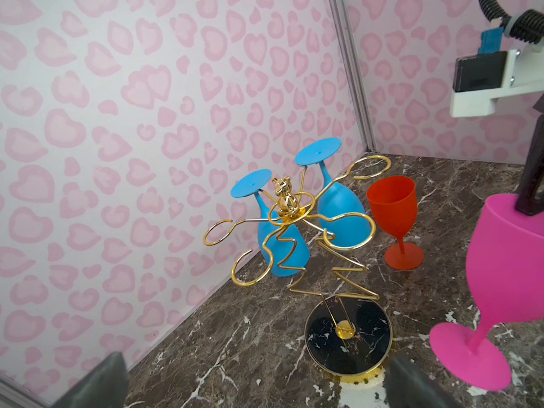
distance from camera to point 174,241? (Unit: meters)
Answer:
It's about 0.694 m away.
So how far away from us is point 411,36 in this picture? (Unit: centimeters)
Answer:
Around 76.5 cm.
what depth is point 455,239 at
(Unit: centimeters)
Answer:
I'd estimate 58.0 cm.
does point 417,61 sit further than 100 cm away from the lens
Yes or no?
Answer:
no
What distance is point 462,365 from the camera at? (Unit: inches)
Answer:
The camera is 11.6 in from point 462,365.
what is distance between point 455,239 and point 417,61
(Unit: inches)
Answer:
It's about 19.0 in.
